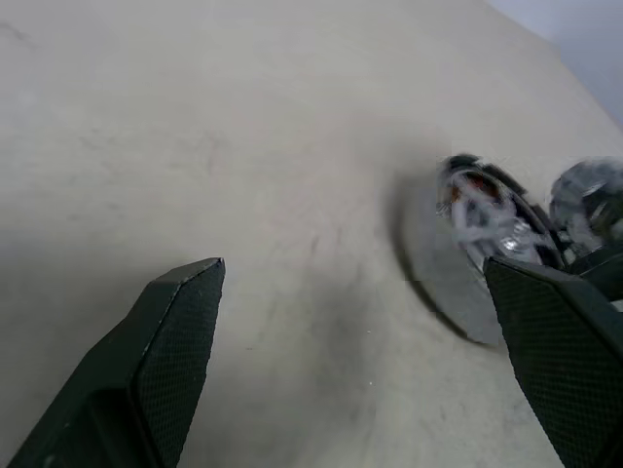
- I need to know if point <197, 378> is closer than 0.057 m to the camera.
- no
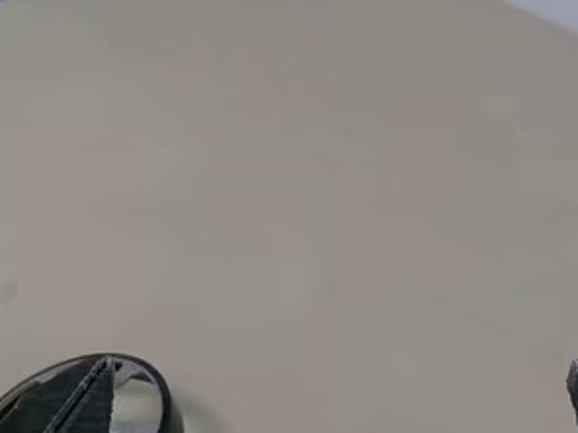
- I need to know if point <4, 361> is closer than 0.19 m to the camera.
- no
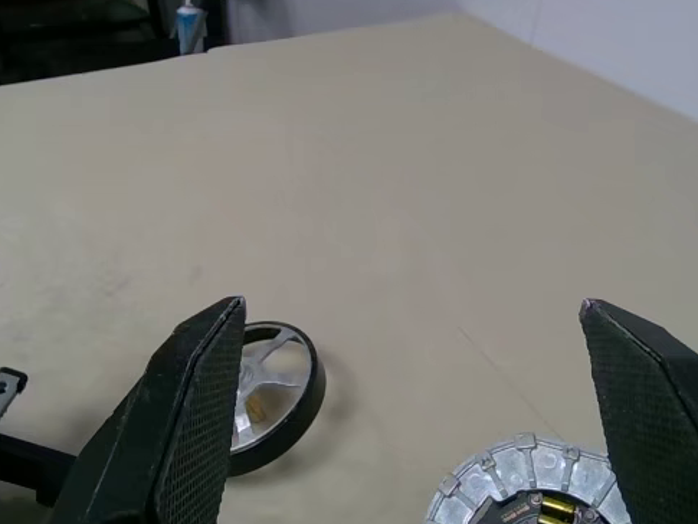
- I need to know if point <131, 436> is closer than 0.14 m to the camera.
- yes
